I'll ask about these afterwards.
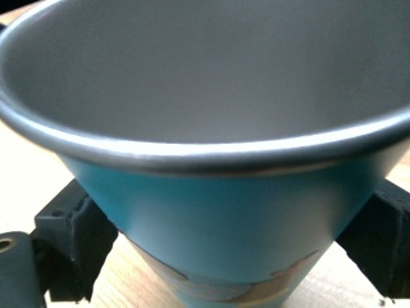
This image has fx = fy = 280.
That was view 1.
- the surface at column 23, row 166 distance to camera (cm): 19.6
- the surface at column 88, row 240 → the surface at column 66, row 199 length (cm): 1.2
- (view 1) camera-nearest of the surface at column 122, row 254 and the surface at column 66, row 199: surface at column 66, row 199
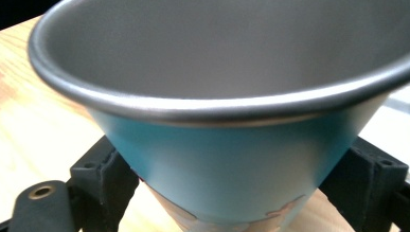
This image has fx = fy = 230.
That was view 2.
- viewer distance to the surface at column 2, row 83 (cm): 29.4
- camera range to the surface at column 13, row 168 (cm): 20.7
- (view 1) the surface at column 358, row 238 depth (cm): 8.0
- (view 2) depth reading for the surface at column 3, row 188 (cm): 19.4
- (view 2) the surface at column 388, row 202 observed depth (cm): 6.8
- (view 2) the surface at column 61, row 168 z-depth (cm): 20.5
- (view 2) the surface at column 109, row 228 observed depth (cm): 7.1
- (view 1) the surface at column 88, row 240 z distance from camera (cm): 7.1
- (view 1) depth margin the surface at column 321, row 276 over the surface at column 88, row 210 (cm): 6.0
